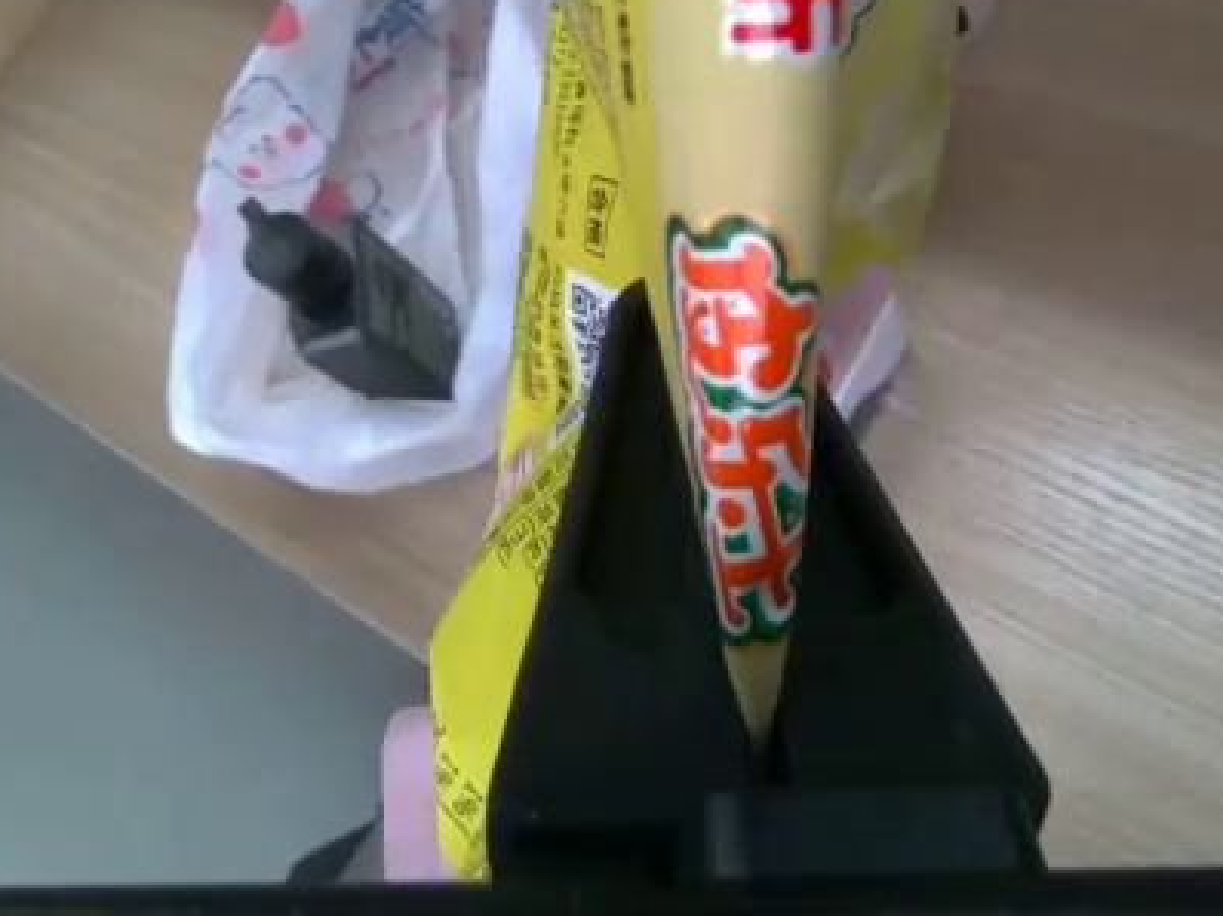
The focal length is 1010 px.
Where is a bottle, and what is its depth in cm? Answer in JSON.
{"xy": [376, 333], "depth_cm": 43.5}
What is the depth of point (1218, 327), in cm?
41.0
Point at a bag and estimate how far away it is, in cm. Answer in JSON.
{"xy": [376, 127], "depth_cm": 57.6}
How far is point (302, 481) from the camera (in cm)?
45.8
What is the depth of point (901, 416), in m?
0.43
